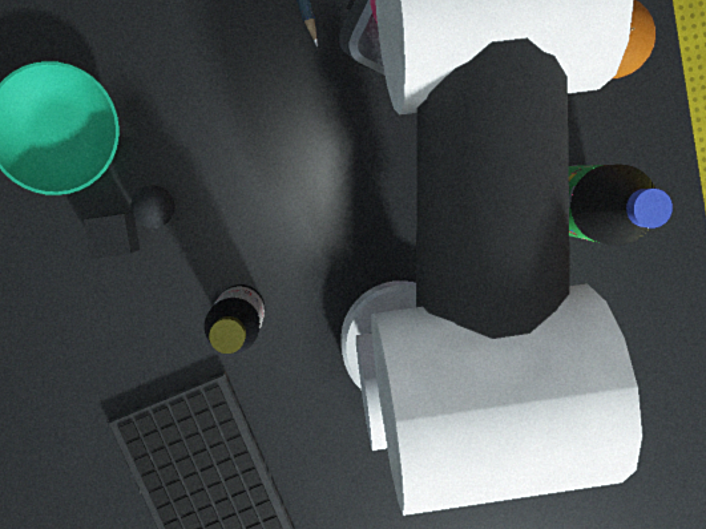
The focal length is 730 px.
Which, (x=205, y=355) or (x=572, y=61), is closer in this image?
(x=572, y=61)

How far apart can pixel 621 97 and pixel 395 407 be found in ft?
1.857

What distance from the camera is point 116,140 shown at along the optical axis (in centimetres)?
69.1

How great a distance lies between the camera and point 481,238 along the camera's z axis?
1.050ft

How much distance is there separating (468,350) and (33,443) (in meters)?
0.603

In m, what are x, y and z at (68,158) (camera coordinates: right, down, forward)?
(-0.283, -0.105, 0.718)

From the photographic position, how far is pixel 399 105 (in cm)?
36.1

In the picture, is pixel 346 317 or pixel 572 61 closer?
pixel 572 61

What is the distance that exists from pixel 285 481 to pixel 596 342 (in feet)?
1.757

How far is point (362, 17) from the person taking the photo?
1.534ft

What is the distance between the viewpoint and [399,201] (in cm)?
74.8

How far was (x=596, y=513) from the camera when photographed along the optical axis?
0.804m

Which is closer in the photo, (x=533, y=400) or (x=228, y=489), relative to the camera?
(x=533, y=400)

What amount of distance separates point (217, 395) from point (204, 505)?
118 millimetres

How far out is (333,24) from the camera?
2.370 ft

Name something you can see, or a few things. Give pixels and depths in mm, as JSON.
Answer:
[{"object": "bowl", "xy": [51, 128], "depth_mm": 713}, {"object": "bottle", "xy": [614, 204], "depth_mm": 587}]

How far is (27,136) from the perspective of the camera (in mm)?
712

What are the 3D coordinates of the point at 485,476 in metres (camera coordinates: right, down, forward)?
(0.057, 0.090, 0.312)
